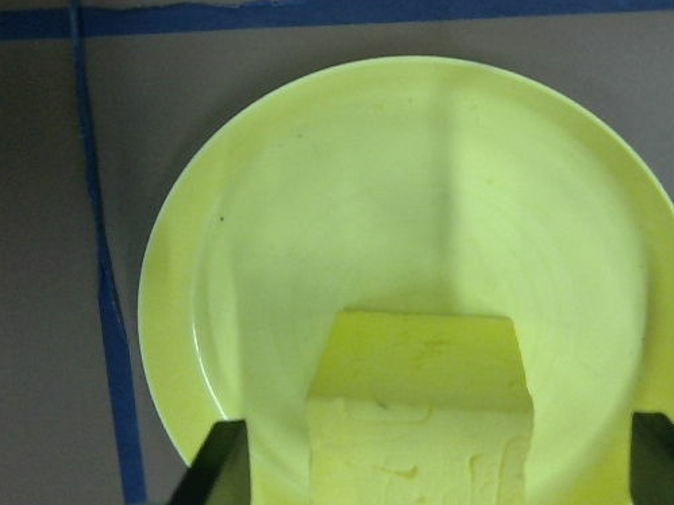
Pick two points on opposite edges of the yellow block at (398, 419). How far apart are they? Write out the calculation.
True span ≈ 6.2 cm
Edges: (308, 419), (531, 419)
Span in the image = 531 − 308 = 223 px
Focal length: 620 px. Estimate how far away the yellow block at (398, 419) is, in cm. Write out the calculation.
Distance from the camera = focal length × true span / span in the image = 620 × 6.2 / 223 = 17.2 cm
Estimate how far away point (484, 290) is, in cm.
22.8
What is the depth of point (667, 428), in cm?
13.5
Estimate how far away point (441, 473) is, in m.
0.176
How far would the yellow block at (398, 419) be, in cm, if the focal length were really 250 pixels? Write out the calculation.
Distance from the camera = focal length × true span / span in the image = 250 × 6.2 / 223 = 7.0 cm
